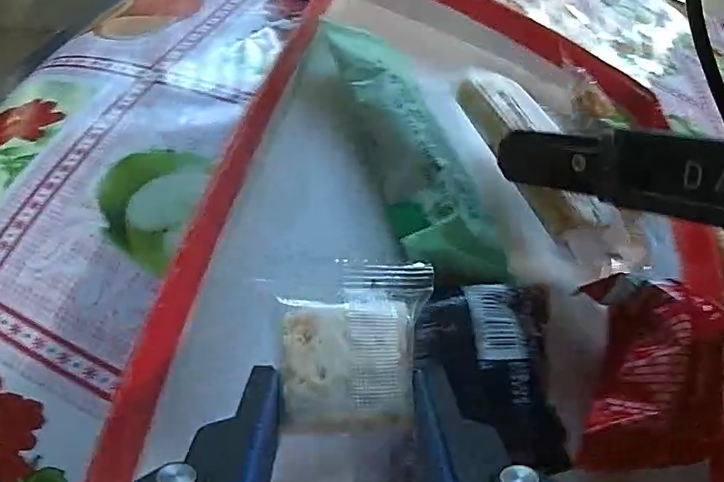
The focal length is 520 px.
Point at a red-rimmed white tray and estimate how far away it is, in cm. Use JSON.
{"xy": [291, 203], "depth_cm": 16.3}
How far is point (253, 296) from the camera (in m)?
0.143
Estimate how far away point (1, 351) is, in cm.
12.1
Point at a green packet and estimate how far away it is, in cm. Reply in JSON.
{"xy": [440, 221], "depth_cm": 15.5}
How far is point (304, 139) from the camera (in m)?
0.178
